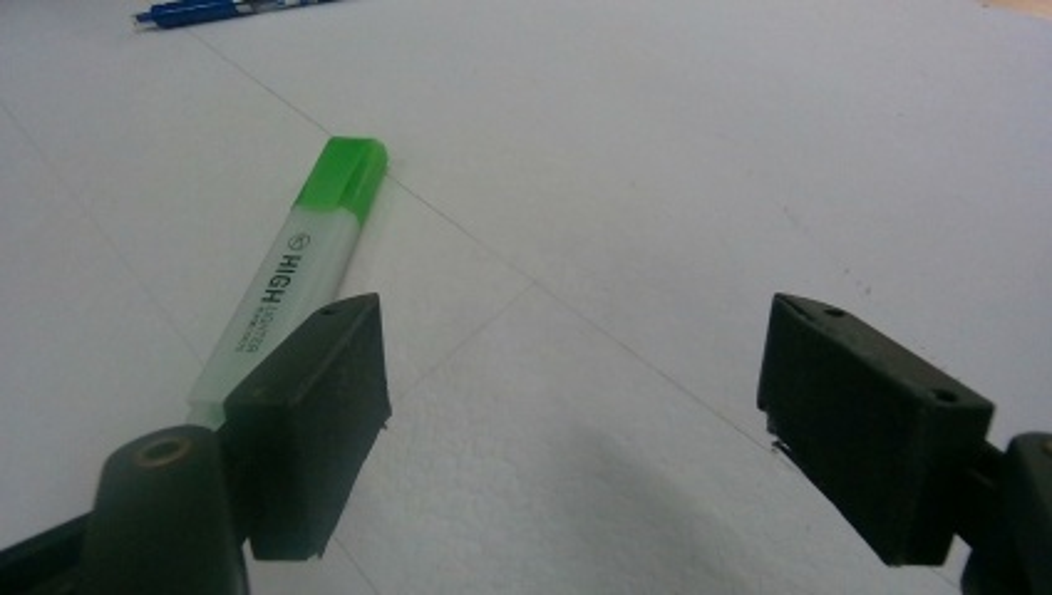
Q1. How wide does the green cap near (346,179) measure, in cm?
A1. 2.3 cm

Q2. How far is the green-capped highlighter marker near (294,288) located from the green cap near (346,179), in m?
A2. 0.050 m

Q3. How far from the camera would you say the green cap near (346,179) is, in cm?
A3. 19.2 cm

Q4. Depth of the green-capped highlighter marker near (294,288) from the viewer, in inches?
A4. 6.4 in

